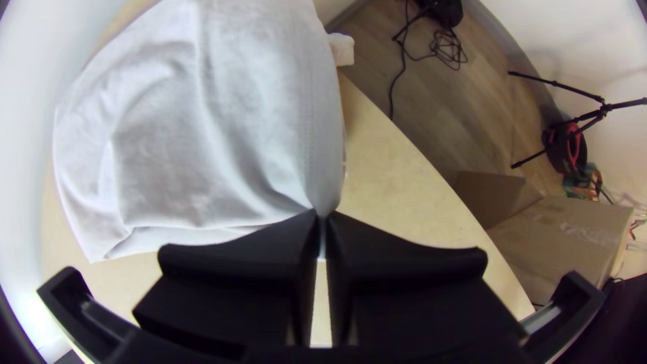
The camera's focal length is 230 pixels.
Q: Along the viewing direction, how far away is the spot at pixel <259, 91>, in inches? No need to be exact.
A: 5 in
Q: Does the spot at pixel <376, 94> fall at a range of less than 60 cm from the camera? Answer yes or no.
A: no
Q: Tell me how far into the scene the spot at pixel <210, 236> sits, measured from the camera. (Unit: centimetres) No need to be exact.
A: 15 cm
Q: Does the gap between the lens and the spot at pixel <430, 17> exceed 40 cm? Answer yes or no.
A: yes
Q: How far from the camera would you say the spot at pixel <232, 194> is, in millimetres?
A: 145 mm
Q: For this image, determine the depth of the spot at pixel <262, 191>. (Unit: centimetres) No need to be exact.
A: 14 cm
